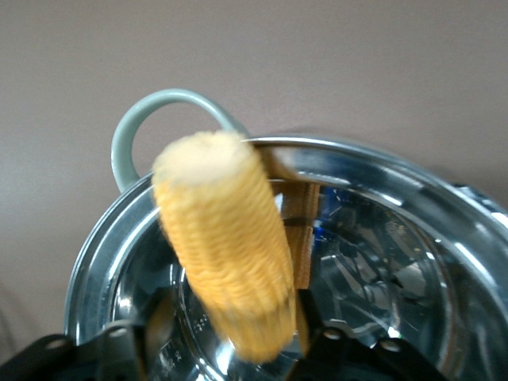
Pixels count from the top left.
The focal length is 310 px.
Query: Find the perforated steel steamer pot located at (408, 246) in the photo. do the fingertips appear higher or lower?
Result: Lower.
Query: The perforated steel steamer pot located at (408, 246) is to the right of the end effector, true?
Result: Yep.
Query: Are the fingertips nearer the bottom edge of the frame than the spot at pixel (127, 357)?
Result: Nope.
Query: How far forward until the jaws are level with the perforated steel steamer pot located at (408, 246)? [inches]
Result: 0.8 in.
